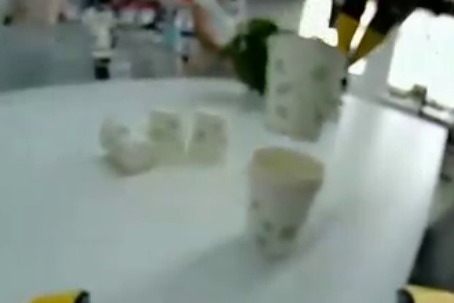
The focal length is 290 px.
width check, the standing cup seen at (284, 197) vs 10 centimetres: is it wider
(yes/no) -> No.
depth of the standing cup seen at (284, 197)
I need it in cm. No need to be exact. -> Approximately 25 centimetres.
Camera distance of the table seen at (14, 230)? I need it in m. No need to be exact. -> Approximately 0.24 metres.
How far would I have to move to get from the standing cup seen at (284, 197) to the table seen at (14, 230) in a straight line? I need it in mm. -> Approximately 278 millimetres.
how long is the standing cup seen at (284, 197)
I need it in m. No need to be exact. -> Approximately 0.10 metres.
